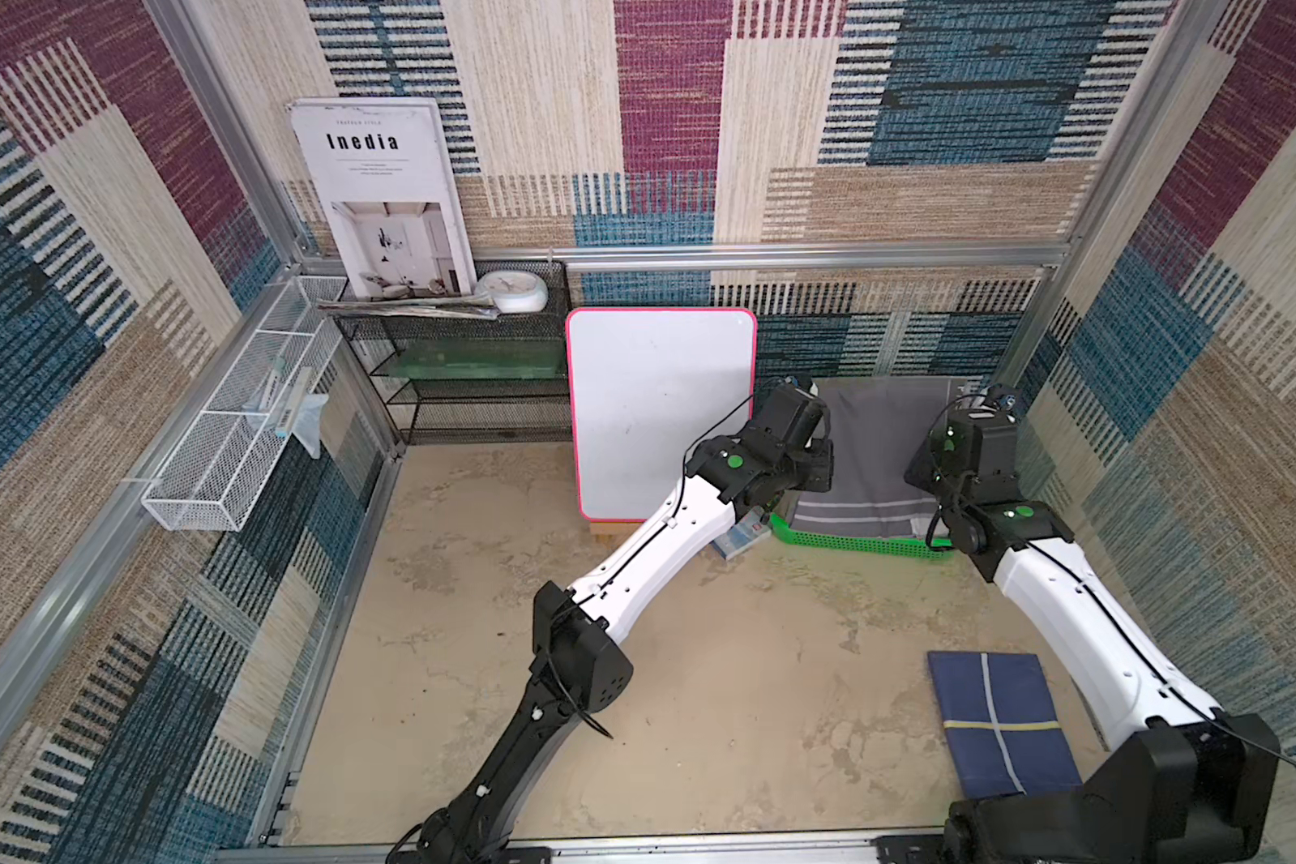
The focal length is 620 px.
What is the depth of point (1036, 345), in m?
1.082
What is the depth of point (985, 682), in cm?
88.9
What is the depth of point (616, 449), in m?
0.842
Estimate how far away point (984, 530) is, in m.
0.582
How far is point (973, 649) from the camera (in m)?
0.944
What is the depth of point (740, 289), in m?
1.032
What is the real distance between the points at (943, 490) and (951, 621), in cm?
39.5
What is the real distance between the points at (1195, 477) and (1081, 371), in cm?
26.9
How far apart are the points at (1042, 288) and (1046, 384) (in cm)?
16.0
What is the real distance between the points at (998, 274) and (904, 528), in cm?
48.1
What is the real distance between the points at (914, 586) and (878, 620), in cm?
9.8
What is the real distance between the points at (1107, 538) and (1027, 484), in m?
0.216
